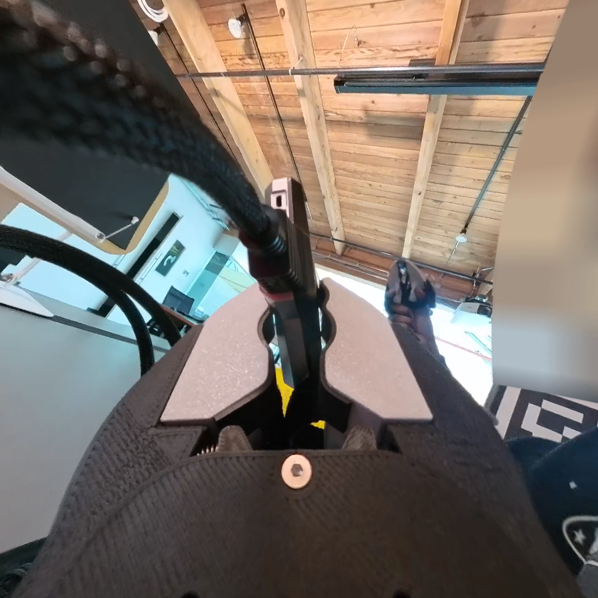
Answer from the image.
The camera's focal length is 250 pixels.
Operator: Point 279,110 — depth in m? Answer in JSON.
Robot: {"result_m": 3.12}
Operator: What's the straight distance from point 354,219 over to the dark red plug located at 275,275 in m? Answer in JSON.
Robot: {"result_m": 4.48}
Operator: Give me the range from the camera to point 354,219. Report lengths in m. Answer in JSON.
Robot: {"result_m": 4.26}
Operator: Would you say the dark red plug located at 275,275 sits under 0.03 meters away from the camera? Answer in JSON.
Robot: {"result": false}
